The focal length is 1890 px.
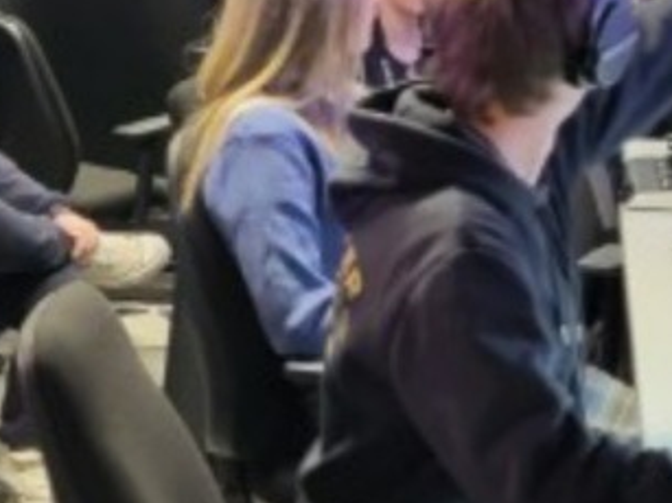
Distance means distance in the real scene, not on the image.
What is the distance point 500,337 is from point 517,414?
0.22 feet

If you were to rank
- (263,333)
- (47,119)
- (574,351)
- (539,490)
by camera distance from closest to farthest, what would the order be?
(539,490) < (574,351) < (263,333) < (47,119)

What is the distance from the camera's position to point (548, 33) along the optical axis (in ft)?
5.79

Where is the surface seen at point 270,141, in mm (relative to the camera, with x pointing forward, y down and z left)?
(2479, -145, 86)

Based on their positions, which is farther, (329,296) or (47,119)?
(47,119)

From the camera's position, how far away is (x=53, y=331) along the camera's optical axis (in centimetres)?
176

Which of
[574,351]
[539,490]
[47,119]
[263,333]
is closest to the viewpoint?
[539,490]

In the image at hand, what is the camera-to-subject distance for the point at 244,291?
239 centimetres

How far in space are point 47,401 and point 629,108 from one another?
964mm

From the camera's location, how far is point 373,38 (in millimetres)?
3408

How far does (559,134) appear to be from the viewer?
2178mm

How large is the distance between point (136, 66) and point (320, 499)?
12.6ft

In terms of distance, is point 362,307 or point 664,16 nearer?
point 362,307

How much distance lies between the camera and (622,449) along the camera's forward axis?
5.37 feet

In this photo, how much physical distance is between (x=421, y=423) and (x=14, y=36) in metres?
2.70

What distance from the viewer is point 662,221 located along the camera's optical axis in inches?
131

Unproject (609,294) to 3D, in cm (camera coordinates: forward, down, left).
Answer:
(354, 8, -50)

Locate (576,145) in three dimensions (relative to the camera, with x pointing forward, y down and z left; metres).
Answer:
(2.29, -0.13, -0.29)

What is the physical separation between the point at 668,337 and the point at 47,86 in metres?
2.04

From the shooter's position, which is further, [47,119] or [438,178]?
[47,119]

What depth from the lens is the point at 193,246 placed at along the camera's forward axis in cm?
243

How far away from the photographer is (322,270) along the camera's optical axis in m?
2.47

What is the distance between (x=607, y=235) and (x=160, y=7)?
2208mm
